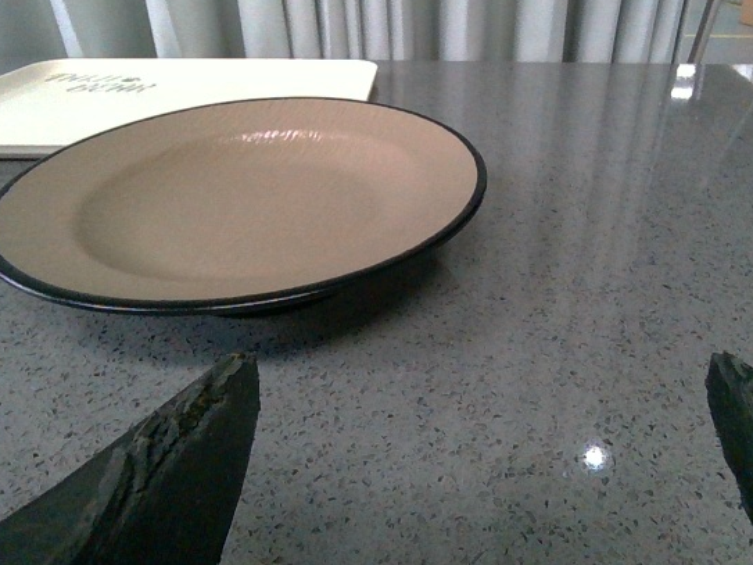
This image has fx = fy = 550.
Input: Sideways distance, fingertips to the plate at pixel x=241, y=206?
Output: Left by 107 millimeters.
Input: Ignoring left-right and up-down, how far ahead of the fingers along the gripper's pointing direction is the plate at pixel x=241, y=206?
Output: 189 millimeters.
